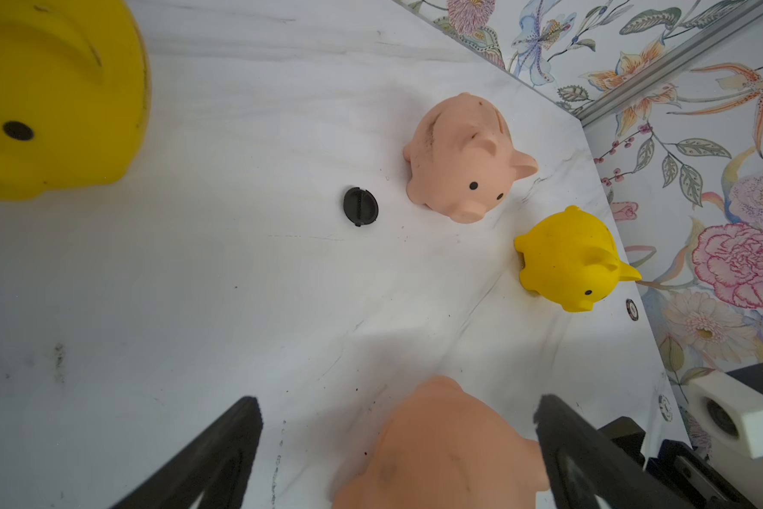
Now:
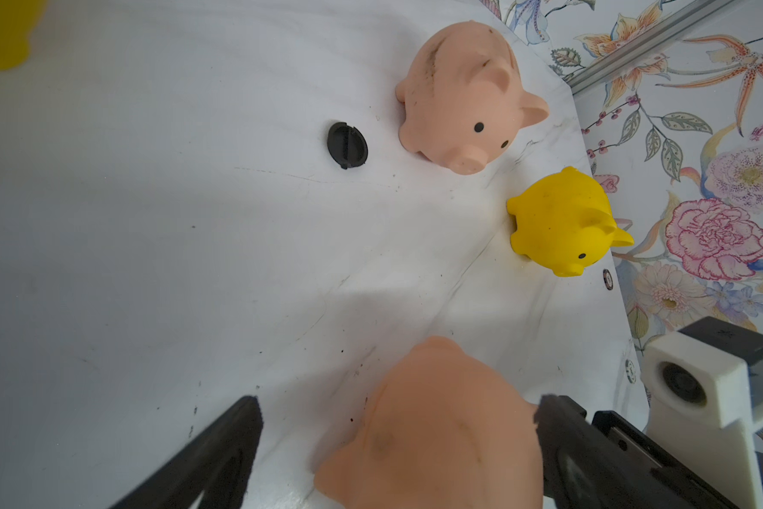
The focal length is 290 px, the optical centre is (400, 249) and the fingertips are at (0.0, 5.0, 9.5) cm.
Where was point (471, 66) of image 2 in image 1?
[462, 137]
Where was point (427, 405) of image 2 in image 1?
[424, 441]
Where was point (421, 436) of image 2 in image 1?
[418, 468]
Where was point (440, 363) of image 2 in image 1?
[438, 403]
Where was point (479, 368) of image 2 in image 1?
[476, 406]
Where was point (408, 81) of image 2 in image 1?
[412, 146]
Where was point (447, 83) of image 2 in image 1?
[443, 151]
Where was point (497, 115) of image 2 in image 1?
[489, 174]
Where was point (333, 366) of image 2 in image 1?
[348, 403]
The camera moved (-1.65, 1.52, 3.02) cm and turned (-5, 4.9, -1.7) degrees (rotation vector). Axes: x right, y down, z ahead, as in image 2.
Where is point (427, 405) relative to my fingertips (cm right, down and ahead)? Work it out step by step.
Same point in image 1: (424, 441)
Lens distortion: small
With the camera's turn undone = (424, 441) rotated by (5, -4.9, 1.7) degrees = (394, 406)
Disparity in x = 394 - 427 = -33 px
Pixels from centre = 394 - 400 = -6 px
Depth = (focal length · move right - pixels from centre · move ahead) / disparity = (290 · (-1.65) - (-6) · 3.02) / (-33) = (-478.5 - (-18.12)) / (-33) = -460.38 / (-33) = 14.0 cm
Right of the camera ≈ 1.3 cm
Down from the camera ≈ 7.1 cm
From the fingertips = (right, down, depth) - fingertips = (1.3, 7.1, 14.0) - (0.0, 5.0, 9.5) = (1.3, 2.1, 4.5) cm
If I closed now, would that point be between the fingertips? no
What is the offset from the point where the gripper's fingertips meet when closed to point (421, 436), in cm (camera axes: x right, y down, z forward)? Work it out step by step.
Same point in image 1: (418, 468)
Lens distortion: small
With the camera's turn undone = (418, 468) rotated by (5, -4.9, 1.7) degrees = (387, 431)
Disparity in x = 387 - 421 = -34 px
Pixels from centre = 387 - 400 = -13 px
Depth = (focal length · move right - pixels from centre · move ahead) / disparity = (290 · (-1.65) - (-13) · 3.02) / (-34) = (-478.5 - (-39.26)) / (-34) = -439.24 / (-34) = 12.9 cm
Right of the camera ≈ 0.9 cm
Down from the camera ≈ 7.8 cm
From the fingertips = (right, down, depth) - fingertips = (0.9, 7.8, 12.9) - (0.0, 5.0, 9.5) = (0.9, 2.8, 3.4) cm
If I closed now, would that point be between the fingertips? no
